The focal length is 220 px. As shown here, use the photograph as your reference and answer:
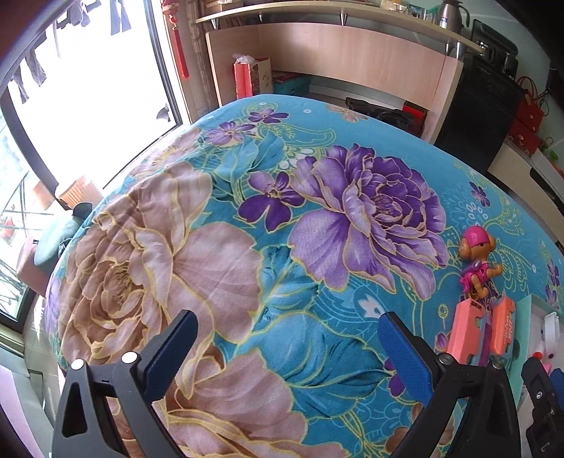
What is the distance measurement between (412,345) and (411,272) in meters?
0.122

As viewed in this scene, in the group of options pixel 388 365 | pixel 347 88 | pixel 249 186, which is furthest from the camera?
pixel 347 88

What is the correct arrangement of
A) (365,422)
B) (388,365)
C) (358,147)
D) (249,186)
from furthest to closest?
(358,147), (249,186), (388,365), (365,422)

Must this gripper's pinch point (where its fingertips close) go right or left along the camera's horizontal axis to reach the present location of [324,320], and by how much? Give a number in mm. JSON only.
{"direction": "right", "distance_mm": 30}

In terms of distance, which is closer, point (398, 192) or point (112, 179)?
point (398, 192)

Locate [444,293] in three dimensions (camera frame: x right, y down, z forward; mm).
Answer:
(152, 43, 165)

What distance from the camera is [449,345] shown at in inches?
5.34

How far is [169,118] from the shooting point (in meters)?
1.262

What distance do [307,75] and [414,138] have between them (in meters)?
1.410

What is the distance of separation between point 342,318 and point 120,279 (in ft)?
0.692

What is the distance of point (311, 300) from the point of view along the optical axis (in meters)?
0.167

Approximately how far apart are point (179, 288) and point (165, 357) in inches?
4.25

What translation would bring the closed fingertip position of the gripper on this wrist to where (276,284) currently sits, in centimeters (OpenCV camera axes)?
(-0.7, -0.6, 4.4)

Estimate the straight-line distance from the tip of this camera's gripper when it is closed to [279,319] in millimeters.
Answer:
35

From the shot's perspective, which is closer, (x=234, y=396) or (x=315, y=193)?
(x=234, y=396)

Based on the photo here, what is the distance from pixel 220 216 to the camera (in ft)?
0.677

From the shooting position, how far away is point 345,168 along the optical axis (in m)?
0.244

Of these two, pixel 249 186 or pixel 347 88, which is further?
pixel 347 88

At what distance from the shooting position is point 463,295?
162mm

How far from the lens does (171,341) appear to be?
0.258ft

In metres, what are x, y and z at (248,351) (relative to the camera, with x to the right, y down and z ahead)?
(-0.028, 0.077, 0.148)

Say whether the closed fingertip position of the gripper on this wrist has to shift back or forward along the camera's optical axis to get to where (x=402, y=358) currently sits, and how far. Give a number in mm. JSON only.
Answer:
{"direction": "back", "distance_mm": 54}

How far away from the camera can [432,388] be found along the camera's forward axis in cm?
5.1

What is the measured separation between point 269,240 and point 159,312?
120 mm

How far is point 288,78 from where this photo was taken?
3.607ft

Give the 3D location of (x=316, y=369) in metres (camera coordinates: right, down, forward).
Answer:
(0.022, 0.088, 0.140)

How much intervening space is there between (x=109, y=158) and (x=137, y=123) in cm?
32.8
